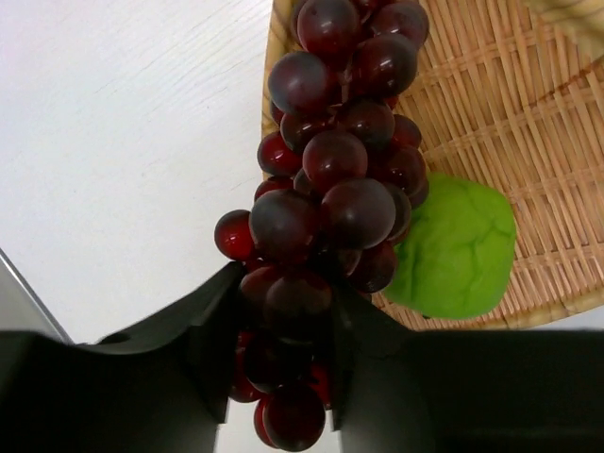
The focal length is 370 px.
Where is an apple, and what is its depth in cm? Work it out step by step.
Pixel: (458, 249)
Edge pixels: (434, 317), (475, 182)
Span in the image = sqrt((475 - 434)^2 + (317 - 182)^2) = 141 px
True span ≈ 6.5 cm
Distance = focal length * true span / span in the image = 370 * 6.5 / 141 = 17.1 cm
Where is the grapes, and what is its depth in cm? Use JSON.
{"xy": [330, 189], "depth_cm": 10.7}
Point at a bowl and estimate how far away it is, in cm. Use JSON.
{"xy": [510, 105], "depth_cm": 17.1}
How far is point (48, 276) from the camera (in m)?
0.338
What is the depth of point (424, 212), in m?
0.162
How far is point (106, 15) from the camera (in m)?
0.219
